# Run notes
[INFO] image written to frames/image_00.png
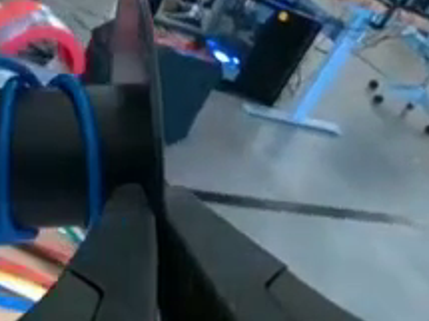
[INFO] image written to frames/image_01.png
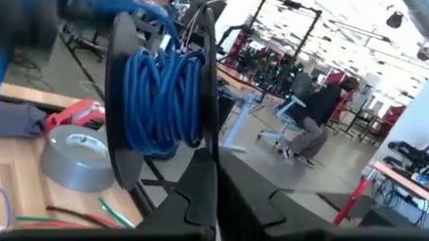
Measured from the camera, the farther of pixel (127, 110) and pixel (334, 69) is pixel (334, 69).
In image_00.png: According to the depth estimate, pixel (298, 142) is 3.40 metres from the camera.
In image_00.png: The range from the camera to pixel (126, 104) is 0.12 metres.
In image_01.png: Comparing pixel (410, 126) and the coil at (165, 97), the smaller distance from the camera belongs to the coil at (165, 97).
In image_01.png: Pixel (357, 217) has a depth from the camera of 2.94 metres.
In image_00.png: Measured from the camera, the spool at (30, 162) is 0.12 metres away.
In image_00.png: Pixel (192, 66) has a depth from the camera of 2.46 metres.
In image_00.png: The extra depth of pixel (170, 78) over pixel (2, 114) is 2.32 metres.
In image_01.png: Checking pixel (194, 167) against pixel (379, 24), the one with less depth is pixel (194, 167).
